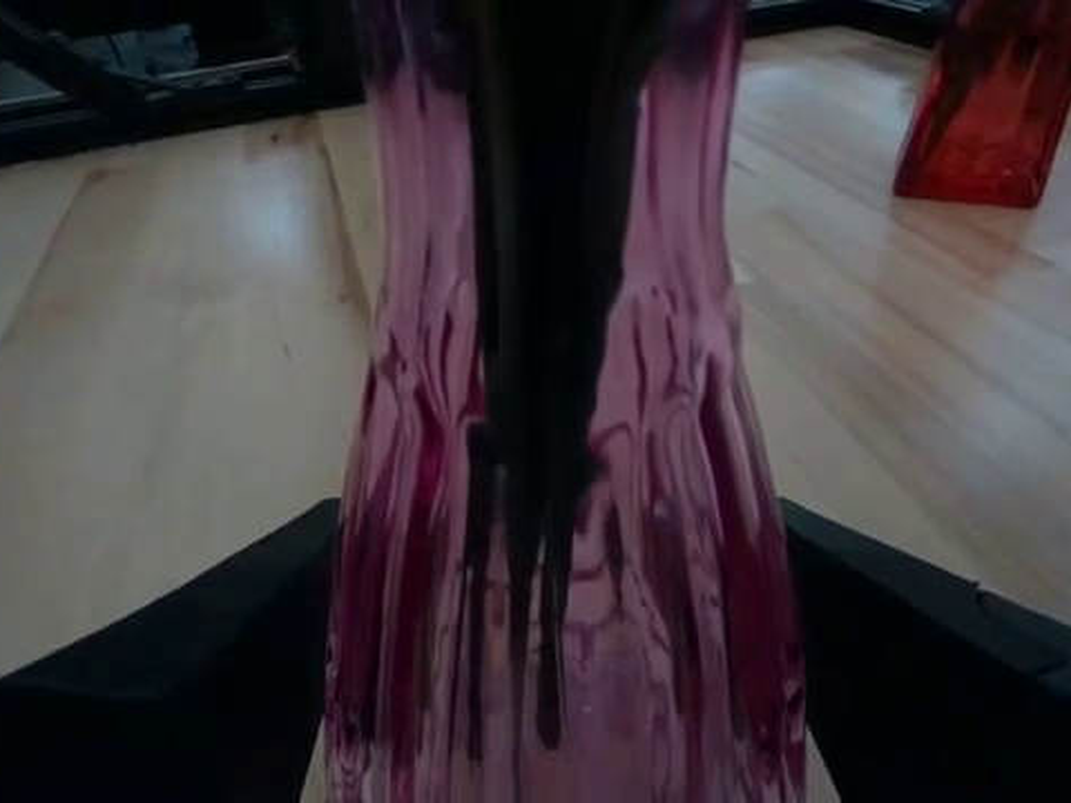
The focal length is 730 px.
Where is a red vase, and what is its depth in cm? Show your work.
Position in the image: (1002, 81)
Edge pixels: (928, 75), (1063, 120)
Size in the image = √((1063 − 928)² + (120 − 75)²) = 142 px
Physical size ≈ 5.0 cm
Distance from the camera = focal length × physical size / size in the image = 730 × 5.0 / 142 = 25.7 cm
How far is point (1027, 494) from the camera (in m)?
0.17
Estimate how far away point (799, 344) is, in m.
0.22
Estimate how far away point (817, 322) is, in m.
0.23
